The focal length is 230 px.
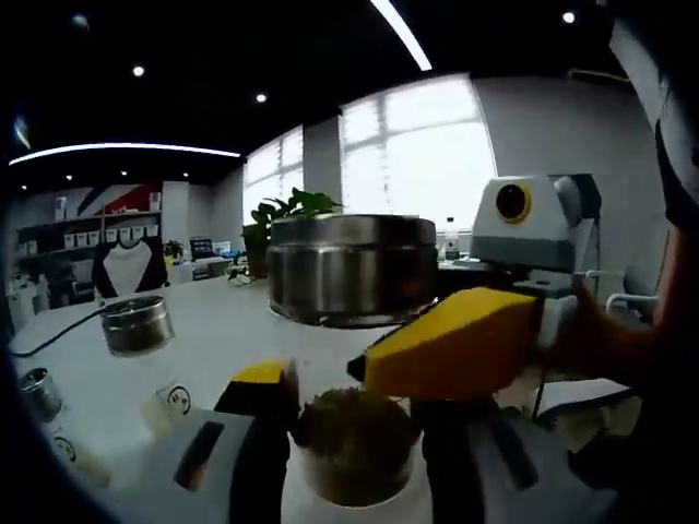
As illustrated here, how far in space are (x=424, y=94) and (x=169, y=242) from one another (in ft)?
11.619

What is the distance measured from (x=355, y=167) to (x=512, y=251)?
2636 mm

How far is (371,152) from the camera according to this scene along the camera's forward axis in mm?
2387

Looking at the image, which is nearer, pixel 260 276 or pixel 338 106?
pixel 260 276

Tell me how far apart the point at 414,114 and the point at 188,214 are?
4627mm

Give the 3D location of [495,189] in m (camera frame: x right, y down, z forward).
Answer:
(0.092, -0.047, 0.128)

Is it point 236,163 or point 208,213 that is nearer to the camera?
point 236,163

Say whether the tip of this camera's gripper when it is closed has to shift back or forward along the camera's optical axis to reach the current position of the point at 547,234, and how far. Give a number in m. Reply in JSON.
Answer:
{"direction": "back", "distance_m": 0.027}

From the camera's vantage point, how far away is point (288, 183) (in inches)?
123.56

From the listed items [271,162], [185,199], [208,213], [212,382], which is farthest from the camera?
[208,213]

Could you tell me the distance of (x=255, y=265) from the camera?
0.981m

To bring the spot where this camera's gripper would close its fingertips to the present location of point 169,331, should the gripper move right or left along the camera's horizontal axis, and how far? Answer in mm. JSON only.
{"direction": "left", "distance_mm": 117}

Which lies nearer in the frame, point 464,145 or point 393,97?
point 464,145

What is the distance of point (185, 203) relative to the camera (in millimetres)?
3793

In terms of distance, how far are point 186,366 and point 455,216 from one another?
2207 mm

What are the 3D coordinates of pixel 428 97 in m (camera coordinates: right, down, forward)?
(0.765, -1.742, 1.922)

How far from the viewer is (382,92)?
2187 mm

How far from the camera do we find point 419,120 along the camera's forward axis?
6.668 ft

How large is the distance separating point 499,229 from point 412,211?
221.5cm

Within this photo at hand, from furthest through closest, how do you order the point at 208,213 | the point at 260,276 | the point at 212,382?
the point at 208,213 → the point at 260,276 → the point at 212,382

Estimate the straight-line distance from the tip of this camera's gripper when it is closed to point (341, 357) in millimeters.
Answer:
175

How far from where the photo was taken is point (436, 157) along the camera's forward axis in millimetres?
2016

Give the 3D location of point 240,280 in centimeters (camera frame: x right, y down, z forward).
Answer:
(-54.4, 9.1, 97.7)

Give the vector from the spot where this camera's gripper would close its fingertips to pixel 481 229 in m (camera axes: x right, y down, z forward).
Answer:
(0.088, -0.072, 0.017)

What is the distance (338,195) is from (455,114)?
162.9 cm

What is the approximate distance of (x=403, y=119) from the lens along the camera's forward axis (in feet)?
6.984

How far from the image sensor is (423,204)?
2.171m
